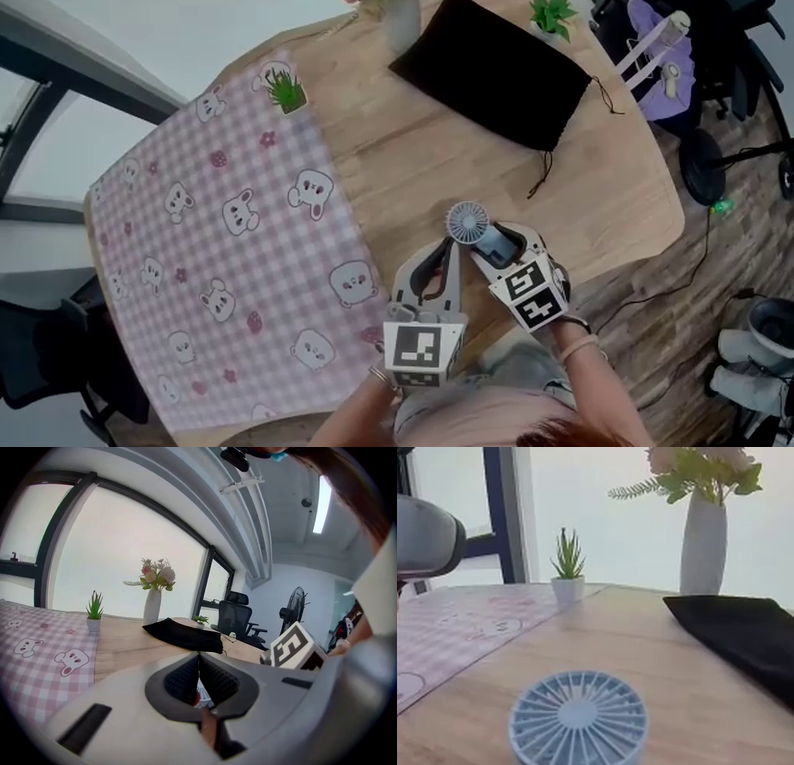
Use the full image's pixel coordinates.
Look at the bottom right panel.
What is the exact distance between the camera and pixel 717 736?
0.437 ft

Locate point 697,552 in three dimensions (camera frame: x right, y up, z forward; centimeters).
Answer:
(16.5, 9.4, 38.8)

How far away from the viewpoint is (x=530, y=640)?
299 millimetres

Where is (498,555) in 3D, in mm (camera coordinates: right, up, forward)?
(-500, 282, 1224)

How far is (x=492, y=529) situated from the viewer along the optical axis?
1120 millimetres

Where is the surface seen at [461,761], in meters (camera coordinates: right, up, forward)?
(-0.090, -0.095, 0.114)

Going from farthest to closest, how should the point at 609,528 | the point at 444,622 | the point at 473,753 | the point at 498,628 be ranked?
the point at 609,528 → the point at 444,622 → the point at 498,628 → the point at 473,753

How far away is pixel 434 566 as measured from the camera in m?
0.080

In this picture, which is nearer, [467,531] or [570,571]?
[570,571]

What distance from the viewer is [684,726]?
14.4cm

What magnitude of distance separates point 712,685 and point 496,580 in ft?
4.192

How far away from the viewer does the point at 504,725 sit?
5.82 inches

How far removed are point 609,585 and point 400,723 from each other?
559mm

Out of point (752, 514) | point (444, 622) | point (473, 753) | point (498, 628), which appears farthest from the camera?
point (752, 514)

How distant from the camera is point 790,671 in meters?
0.200

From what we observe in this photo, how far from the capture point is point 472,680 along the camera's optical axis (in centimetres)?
20.9

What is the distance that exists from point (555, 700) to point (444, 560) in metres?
0.079

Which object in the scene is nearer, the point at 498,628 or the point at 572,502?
the point at 498,628

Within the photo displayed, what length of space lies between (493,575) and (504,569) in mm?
163

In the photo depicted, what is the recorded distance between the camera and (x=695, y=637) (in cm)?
29.8

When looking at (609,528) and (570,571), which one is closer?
(570,571)

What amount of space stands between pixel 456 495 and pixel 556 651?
4.676 ft

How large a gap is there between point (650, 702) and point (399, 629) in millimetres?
515
